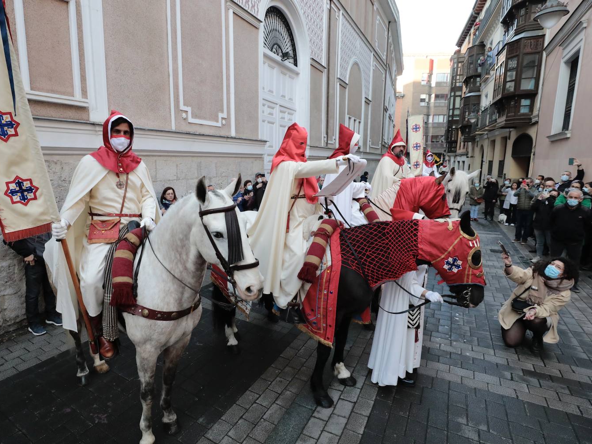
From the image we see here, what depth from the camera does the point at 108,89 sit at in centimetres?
518

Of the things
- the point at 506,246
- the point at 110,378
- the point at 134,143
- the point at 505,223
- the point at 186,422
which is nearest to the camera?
the point at 186,422

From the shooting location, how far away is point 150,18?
5.83 m

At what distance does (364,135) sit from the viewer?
21.5 m

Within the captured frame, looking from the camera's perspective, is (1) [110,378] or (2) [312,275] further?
(1) [110,378]

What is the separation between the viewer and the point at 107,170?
297 cm

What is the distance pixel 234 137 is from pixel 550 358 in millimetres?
7298

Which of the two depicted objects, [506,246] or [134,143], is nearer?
[134,143]

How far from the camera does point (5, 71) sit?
2.06m

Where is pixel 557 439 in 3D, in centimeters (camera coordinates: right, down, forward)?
(223, 186, 278)

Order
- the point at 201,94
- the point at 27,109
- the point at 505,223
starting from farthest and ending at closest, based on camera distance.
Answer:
the point at 505,223, the point at 201,94, the point at 27,109

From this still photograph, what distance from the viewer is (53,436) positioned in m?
2.74

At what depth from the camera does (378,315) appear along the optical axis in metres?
3.46

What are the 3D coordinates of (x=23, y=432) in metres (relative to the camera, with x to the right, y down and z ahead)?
(-2.31, 1.79, 2.77)

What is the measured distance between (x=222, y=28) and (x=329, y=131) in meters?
7.89

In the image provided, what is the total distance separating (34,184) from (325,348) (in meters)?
2.73

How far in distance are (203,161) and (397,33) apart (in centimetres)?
2944

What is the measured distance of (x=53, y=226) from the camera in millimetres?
2476

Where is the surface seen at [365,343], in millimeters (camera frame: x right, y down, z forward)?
(939, 1627, 4367)

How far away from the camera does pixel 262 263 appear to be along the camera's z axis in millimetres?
3309

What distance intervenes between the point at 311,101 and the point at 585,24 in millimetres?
9261

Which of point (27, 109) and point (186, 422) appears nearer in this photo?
point (27, 109)

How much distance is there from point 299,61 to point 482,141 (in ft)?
85.4
